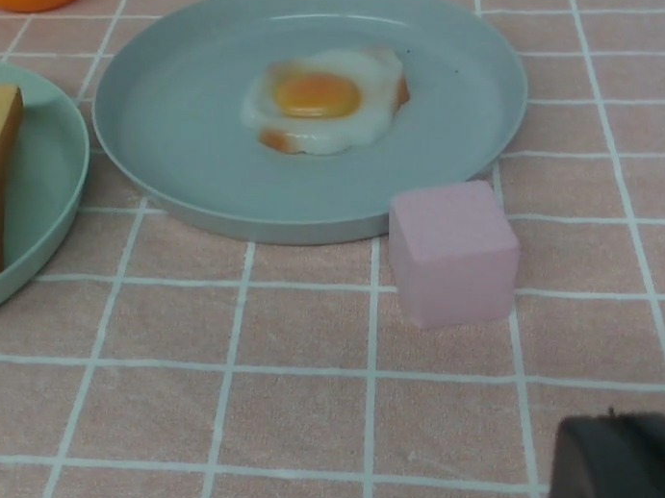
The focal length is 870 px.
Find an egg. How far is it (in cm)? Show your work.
Position in the image: (324, 97)
Edges: (241, 122), (406, 85)
Size in pixels = √((406 − 241)² + (122 − 85)²) = 169 px
Actual size ≈ 7.7 cm
Distance = focal length × actual size ÷ size in pixels = 870 × 7.7 ÷ 169 = 39.6 cm
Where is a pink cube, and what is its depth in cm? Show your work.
Position in the image: (453, 246)
Edges: (444, 185), (464, 323)
Size in pixels = √((464 − 444)² + (323 − 185)²) = 139 px
Actual size ≈ 4.8 cm
Distance = focal length × actual size ÷ size in pixels = 870 × 4.8 ÷ 139 = 30.0 cm
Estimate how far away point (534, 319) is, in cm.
30.0
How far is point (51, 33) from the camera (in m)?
0.47
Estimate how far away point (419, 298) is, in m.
0.29
